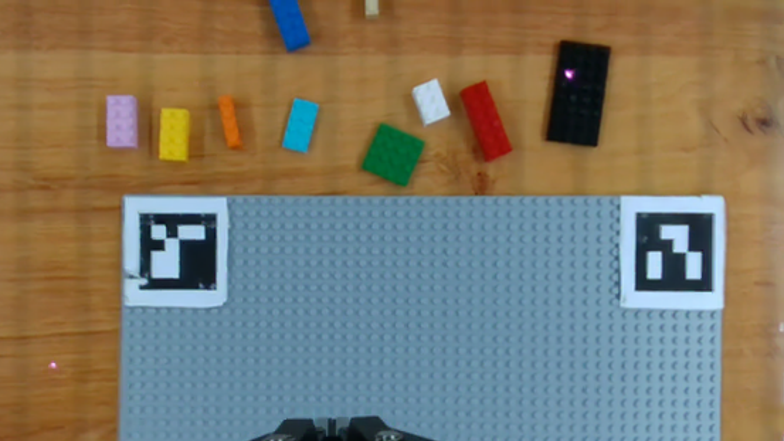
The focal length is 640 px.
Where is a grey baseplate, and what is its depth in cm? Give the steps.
Pixel: (421, 312)
Opposite edges: (123, 347), (719, 356)
Size in pixels = sqrt((719 - 123)**2 + (356 - 347)**2) = 596 px
Real size ~ 38.1 cm
Depth = focal length * real size / size in pixels = 640 * 38.1 / 596 = 40.9 cm
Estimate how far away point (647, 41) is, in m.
0.410
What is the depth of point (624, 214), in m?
0.407
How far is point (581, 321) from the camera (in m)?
0.409
